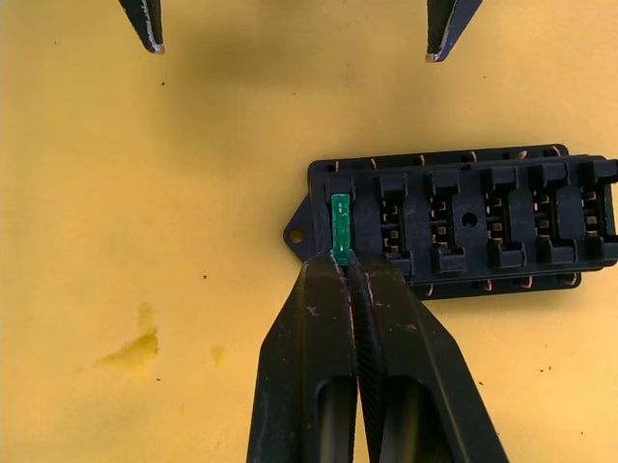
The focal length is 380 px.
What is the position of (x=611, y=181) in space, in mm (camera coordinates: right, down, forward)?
(92, -15, 112)

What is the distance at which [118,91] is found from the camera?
12.9cm

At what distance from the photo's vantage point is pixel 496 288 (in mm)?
123

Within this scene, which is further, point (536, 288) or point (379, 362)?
point (536, 288)

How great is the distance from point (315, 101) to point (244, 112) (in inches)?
1.00

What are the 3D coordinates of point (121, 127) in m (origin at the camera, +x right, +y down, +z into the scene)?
(-0.066, -0.036, 0.129)

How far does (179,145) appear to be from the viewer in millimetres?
129

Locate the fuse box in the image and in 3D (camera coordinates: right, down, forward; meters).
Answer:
(463,223), at (0.048, -0.002, 0.118)

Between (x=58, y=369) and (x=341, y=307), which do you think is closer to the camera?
(x=341, y=307)

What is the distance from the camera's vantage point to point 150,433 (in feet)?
0.41

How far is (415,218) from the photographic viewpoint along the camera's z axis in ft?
0.38

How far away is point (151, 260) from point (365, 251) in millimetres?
73

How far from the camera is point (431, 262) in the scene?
115mm

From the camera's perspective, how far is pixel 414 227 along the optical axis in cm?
11.5

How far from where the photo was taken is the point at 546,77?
0.14 metres

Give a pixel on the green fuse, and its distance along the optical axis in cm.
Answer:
[340,227], 10.8 cm

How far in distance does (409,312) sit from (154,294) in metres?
0.09

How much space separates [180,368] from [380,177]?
9.2 cm
